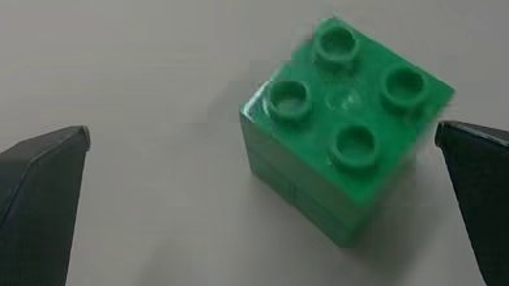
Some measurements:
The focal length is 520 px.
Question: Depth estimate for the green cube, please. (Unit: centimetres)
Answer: 10.4 cm from the camera.

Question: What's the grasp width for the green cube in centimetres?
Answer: It measures about 3.1 cm.

